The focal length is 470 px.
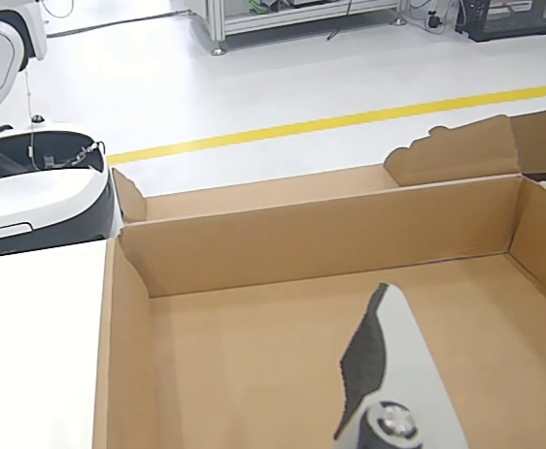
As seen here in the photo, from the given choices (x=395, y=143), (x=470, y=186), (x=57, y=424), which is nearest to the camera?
(x=57, y=424)

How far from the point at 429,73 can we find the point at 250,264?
2.483 metres

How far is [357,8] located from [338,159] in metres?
1.606

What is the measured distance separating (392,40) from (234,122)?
1.245 meters

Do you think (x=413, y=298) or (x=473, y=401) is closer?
(x=473, y=401)

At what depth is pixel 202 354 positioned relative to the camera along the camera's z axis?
333 mm

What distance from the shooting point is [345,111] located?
2.314 meters

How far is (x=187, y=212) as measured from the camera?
58.7 centimetres

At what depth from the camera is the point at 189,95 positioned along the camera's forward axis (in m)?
2.521

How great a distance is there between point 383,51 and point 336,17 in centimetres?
67.6

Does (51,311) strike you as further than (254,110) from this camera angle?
No

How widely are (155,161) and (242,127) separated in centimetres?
44.7

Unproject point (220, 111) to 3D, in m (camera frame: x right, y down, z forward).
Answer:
(-0.257, -0.561, 2.363)

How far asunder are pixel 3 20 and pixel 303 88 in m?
1.674

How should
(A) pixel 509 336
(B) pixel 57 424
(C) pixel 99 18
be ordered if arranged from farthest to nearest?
(C) pixel 99 18 → (A) pixel 509 336 → (B) pixel 57 424

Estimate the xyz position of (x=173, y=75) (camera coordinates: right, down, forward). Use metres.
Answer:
(-0.568, -0.881, 2.744)

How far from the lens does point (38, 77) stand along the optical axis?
2814 mm

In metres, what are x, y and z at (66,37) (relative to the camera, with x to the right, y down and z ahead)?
(-1.550, -1.478, 3.406)

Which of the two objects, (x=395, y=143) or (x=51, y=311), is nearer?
(x=51, y=311)

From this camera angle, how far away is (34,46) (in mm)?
1141

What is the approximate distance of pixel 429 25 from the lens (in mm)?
3176

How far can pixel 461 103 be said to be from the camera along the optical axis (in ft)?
7.747

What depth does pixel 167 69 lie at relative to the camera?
281.3 centimetres
